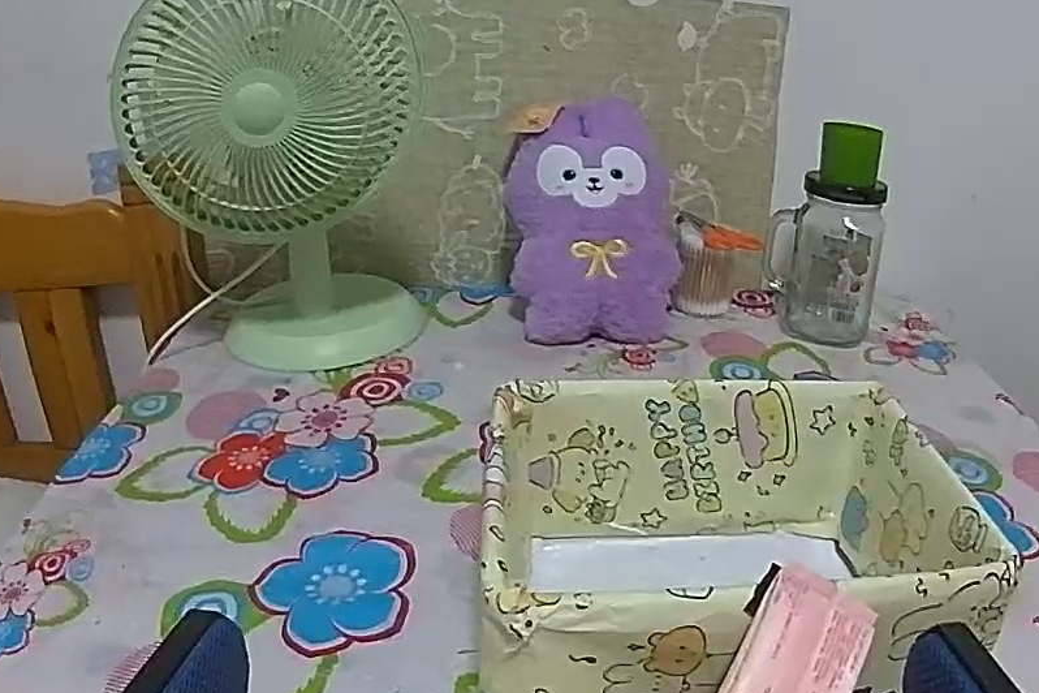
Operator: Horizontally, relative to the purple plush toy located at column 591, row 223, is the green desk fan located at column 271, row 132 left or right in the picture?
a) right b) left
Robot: b) left
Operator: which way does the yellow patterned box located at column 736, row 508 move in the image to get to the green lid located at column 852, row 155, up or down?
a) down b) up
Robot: b) up
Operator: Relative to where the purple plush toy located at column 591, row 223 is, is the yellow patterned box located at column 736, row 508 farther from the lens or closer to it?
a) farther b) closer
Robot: b) closer
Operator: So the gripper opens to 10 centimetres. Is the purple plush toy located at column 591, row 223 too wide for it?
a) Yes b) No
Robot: a) Yes
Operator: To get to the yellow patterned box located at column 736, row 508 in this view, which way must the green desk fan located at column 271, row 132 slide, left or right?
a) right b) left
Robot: a) right
